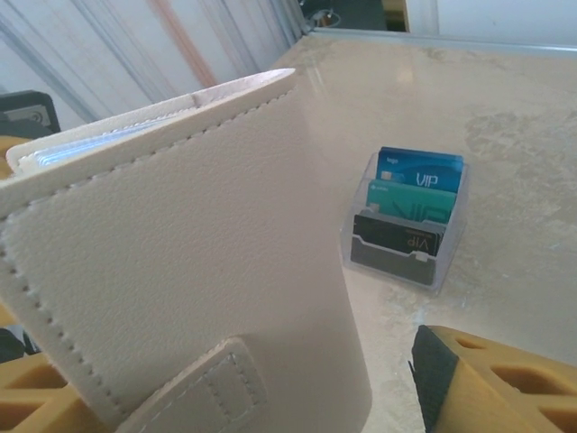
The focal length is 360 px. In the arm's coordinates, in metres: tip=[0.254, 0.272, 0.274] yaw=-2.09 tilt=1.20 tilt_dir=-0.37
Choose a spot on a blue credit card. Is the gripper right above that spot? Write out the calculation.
Blue credit card: at (421, 169)
Going straight down, the gripper lands at: (289, 342)
Error right in the image ≈ 0.069 m
Error up in the image ≈ 0.238 m
Image right, in the arm's axes = (cos(yaw), sin(yaw)) = (cos(-2.09), sin(-2.09)) = (-0.496, -0.868)
Image up, in the arm's axes = (-sin(yaw), cos(yaw)) = (0.868, -0.496)
Move = error right × image right + error up × image up = 0.069 × (-0.496, -0.868) + 0.238 × (0.868, -0.496) = (0.172, -0.178) m
Goal = tip + move = (0.254, 0.272) + (0.172, -0.178) = (0.426, 0.094) m
Length of the move = √(0.172² + (-0.178)²) = 0.248 m
Lined up (within 0.02 m)? 0.248 ≥ 0.02, so no
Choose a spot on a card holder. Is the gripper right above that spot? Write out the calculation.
Card holder: at (367, 250)
Going straight down, the gripper lands at: (289, 342)
Error right in the image ≈ -0.002 m
Error up in the image ≈ 0.177 m
Image right, in the arm's axes = (cos(yaw), sin(yaw)) = (cos(-2.09), sin(-2.09)) = (-0.496, -0.868)
Image up, in the arm's axes = (-sin(yaw), cos(yaw)) = (0.868, -0.496)
Move = error right × image right + error up × image up = -0.002 × (-0.496, -0.868) + 0.177 × (0.868, -0.496) = (0.155, -0.086) m
Goal = tip + move = (0.254, 0.272) + (0.155, -0.086) = (0.409, 0.186) m
Length of the move = √(0.155² + (-0.086)²) = 0.177 m
Lined up (within 0.02 m)? 0.177 ≥ 0.02, so no
